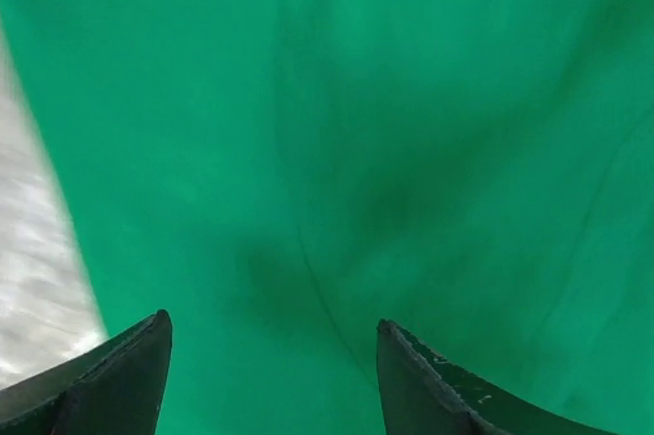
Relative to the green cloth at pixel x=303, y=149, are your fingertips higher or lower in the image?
lower

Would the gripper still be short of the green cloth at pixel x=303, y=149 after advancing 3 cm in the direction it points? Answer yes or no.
yes

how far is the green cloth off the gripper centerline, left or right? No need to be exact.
1 cm to the right

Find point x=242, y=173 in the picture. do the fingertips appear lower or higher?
lower

